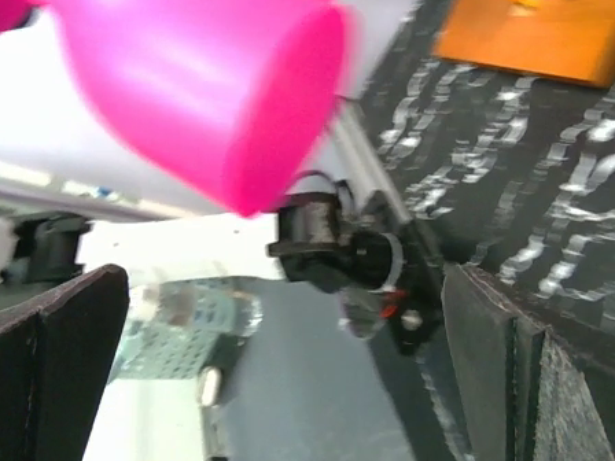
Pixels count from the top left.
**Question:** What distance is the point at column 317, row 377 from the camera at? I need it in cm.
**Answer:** 67.1 centimeters

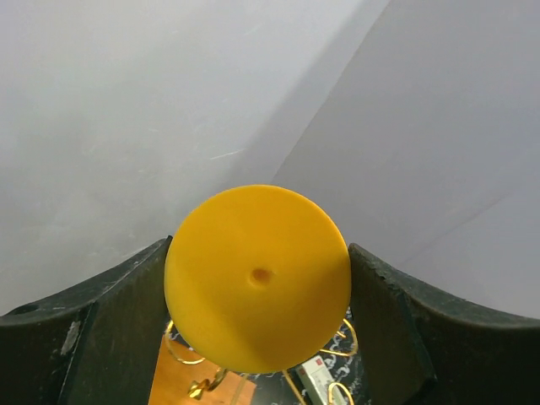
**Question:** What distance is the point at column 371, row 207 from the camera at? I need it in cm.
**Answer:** 82.3 centimeters

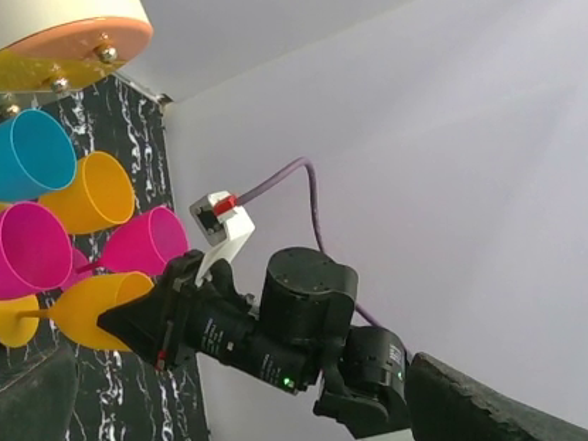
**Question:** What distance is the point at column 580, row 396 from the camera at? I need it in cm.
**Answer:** 76.6 centimeters

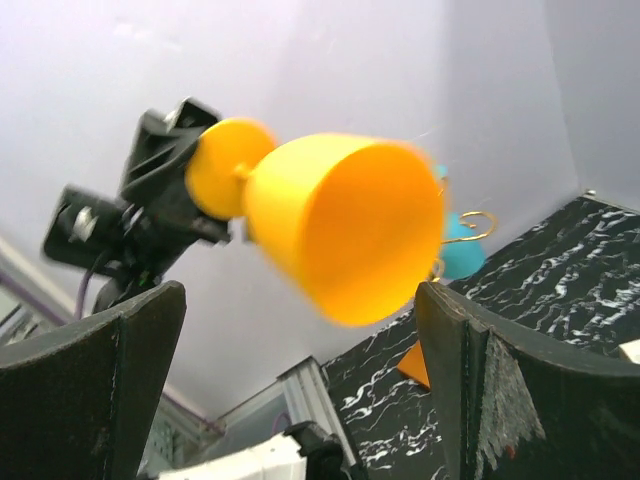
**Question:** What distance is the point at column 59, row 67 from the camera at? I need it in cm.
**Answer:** 56.9 centimeters

